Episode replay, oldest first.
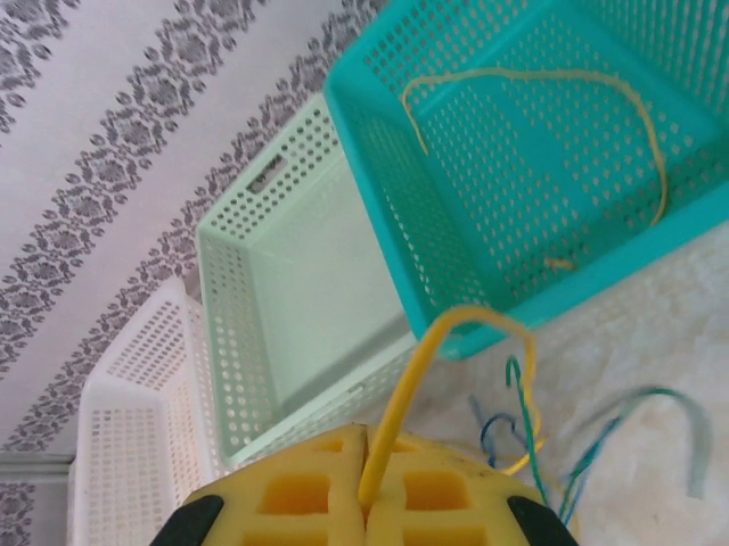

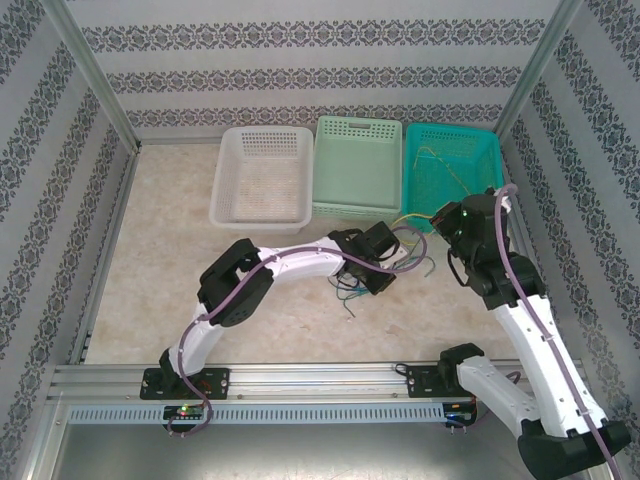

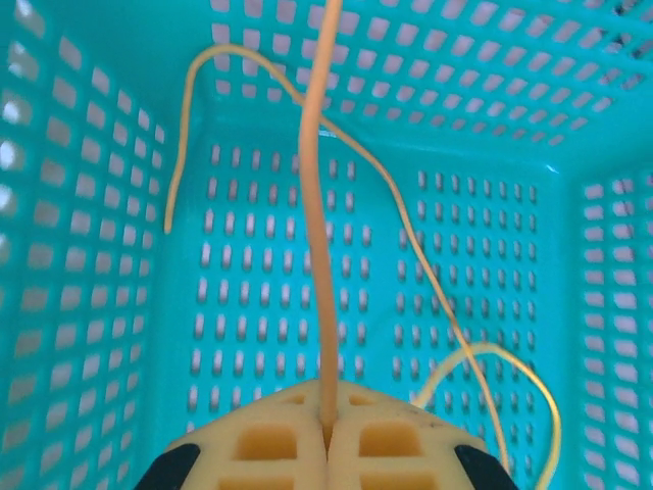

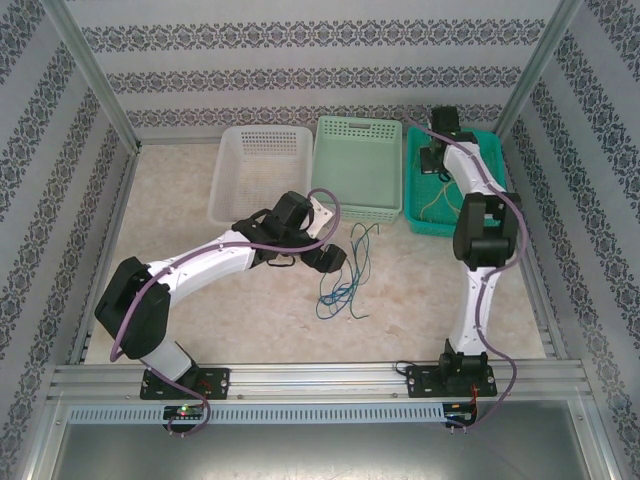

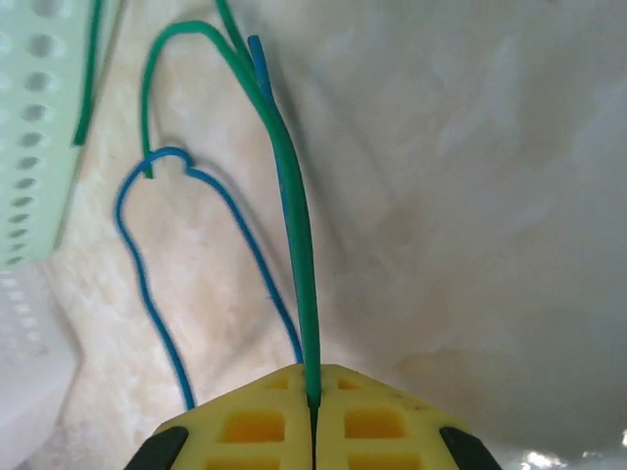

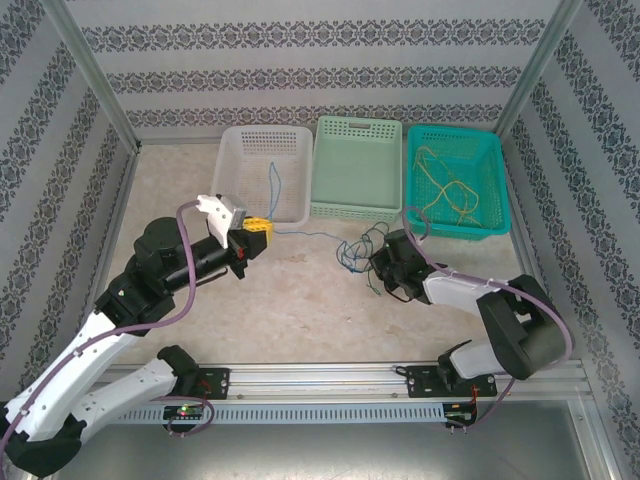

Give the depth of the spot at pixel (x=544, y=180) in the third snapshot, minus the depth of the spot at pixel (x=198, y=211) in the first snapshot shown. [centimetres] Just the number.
-41.0
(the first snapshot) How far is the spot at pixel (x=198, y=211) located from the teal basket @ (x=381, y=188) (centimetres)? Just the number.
34.3
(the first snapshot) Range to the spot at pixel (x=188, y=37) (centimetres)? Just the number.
46.9
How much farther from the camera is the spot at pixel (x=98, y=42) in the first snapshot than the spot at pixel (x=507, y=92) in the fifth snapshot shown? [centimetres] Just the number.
37.8
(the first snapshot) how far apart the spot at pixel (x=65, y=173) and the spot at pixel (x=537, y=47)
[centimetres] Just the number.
53.3
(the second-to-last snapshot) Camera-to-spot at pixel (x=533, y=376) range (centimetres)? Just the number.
7.3
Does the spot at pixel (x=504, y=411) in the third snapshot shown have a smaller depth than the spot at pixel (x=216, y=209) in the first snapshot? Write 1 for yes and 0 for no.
1
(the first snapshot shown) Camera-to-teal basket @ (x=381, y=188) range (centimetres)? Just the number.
37.9
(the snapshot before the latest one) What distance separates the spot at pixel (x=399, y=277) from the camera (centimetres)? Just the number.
8.7
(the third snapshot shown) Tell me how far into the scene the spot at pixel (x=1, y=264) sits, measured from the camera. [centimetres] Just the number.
8.8
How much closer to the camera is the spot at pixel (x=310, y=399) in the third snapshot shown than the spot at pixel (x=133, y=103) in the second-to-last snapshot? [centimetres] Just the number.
6.1
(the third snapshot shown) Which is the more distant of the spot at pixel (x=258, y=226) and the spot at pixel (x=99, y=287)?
spot at pixel (x=258, y=226)
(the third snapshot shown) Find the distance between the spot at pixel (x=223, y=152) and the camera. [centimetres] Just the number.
17.8
